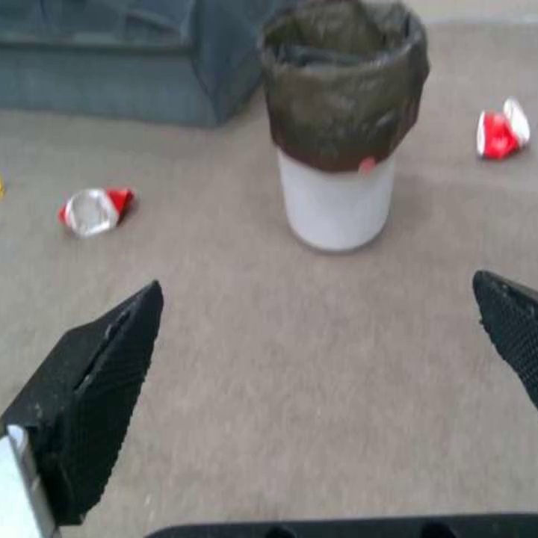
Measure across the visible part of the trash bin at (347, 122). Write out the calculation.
Actual size ≈ 23.8 cm
Edge pixels: (271, 132), (418, 114)
Size in pixels = √((418 − 271)² + (132 − 114)²) = 148 px
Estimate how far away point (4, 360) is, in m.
0.623
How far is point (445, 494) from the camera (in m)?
0.426
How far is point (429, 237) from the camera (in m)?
0.701
